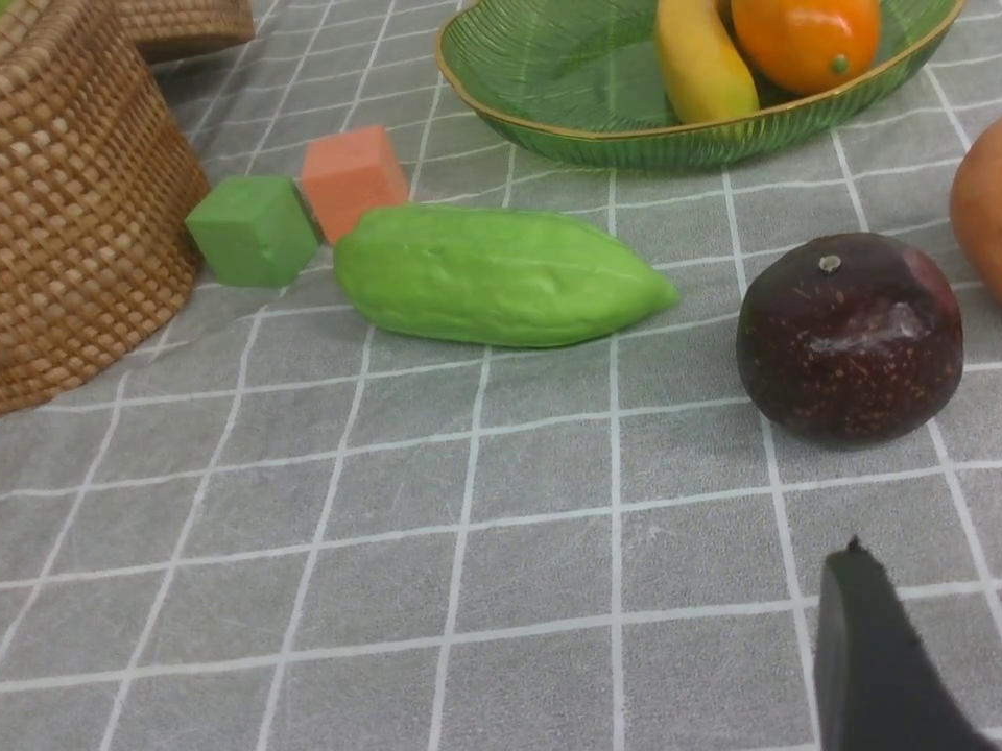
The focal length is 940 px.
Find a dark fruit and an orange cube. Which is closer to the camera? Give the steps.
Dark fruit: at (850, 332), depth: about 25.4 cm
Orange cube: at (354, 180), depth: about 40.7 cm
Depths: 25.4 < 40.7
Closer: dark fruit
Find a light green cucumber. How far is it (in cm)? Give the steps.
Position in the image: (502, 277)
Opposite edges: (334, 266), (676, 288)
Size in the image = sqrt((676 - 334)^2 + (288 - 266)^2) = 343 px
Actual size: about 12.6 cm
Distance from the camera = focal length * actual size / size in the image = 940 * 12.6 / 343 = 34.5 cm
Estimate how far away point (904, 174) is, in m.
0.378
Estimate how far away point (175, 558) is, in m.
0.310
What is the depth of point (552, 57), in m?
0.509
